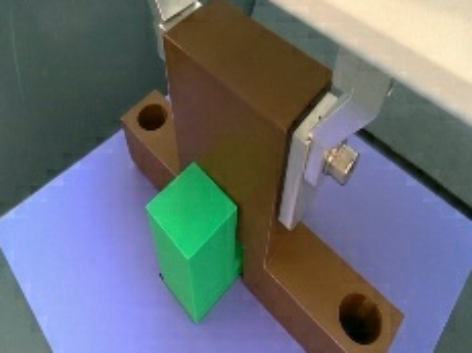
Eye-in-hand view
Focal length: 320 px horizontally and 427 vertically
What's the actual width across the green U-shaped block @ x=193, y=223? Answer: 6.1 centimetres, roughly.
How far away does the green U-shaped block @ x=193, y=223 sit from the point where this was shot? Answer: The camera is 14.2 centimetres from the green U-shaped block @ x=193, y=223.
